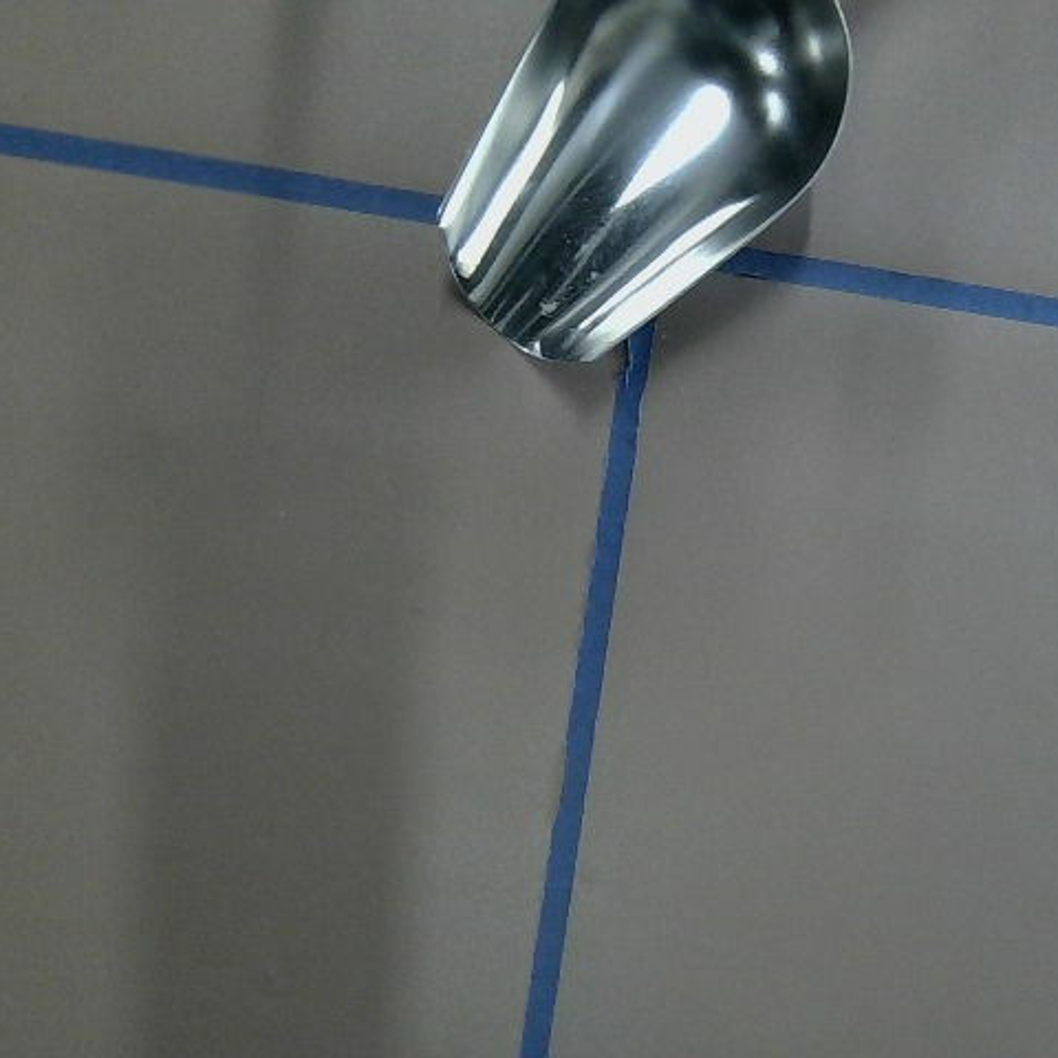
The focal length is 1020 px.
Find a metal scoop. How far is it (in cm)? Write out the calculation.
Location: (642, 157)
Edges: (506, 82), (770, 225)
Apparent size = √((770 − 506)² + (225 − 82)²) = 300 px
Real size ≈ 9.7 cm
Distance = focal length × real size / apparent size = 1020 × 9.7 / 300 = 33.0 cm
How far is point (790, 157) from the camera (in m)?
0.331
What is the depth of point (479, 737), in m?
0.360
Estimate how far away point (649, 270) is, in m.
0.337
